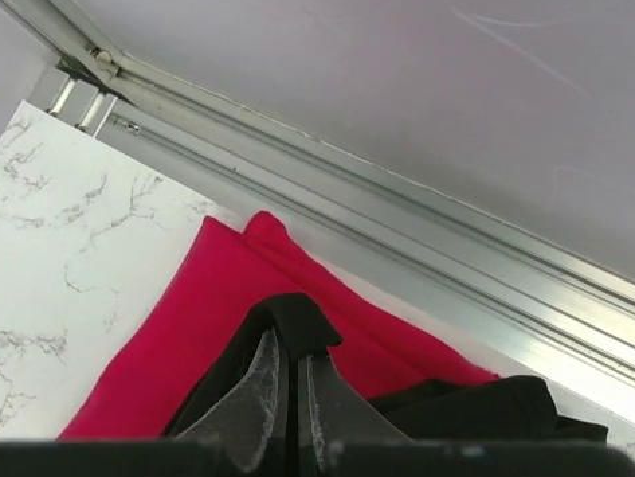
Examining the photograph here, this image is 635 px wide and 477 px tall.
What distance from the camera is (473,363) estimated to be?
0.26m

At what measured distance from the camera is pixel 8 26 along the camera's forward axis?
353 millimetres

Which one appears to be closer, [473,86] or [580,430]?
[473,86]

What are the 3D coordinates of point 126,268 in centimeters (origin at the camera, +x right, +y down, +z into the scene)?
(-12.0, 1.9, 32.7)

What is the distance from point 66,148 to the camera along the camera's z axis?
358 millimetres

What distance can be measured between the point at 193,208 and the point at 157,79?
0.11 metres

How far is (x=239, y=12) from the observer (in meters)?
0.23

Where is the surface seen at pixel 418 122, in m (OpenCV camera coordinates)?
(0.046, -0.052, 0.243)

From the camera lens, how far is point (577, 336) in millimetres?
272

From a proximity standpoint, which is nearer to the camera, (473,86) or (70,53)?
(473,86)

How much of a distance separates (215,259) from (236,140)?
9.5 centimetres

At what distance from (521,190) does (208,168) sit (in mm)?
194

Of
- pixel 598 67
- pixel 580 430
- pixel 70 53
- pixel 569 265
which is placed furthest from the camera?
pixel 70 53

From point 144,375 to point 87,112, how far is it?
8.06 inches

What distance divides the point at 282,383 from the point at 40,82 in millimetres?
375

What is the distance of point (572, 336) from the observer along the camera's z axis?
0.27 metres

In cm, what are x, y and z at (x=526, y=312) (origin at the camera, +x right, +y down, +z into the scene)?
(11.1, 4.0, 28.0)

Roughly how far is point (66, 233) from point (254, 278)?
14.8 centimetres

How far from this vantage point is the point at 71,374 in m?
0.32

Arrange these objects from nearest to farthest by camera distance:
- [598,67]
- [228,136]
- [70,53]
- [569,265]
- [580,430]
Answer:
[598,67] → [580,430] → [569,265] → [228,136] → [70,53]

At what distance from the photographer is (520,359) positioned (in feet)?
0.90

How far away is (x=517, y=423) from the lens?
23.0cm

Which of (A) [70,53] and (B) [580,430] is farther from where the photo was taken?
(A) [70,53]
